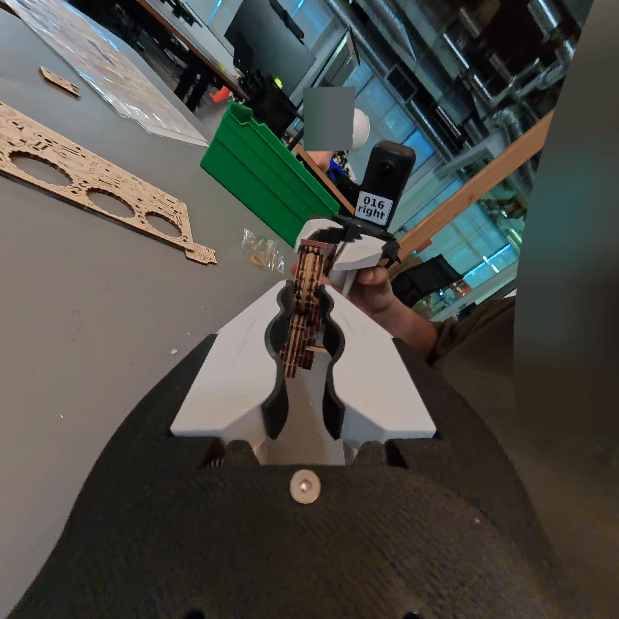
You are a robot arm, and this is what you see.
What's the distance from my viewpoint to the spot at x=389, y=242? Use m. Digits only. 0.262
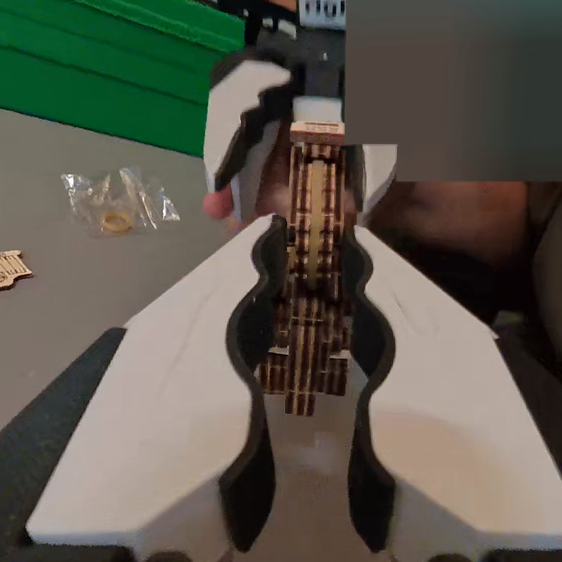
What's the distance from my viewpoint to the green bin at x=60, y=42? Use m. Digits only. 0.431
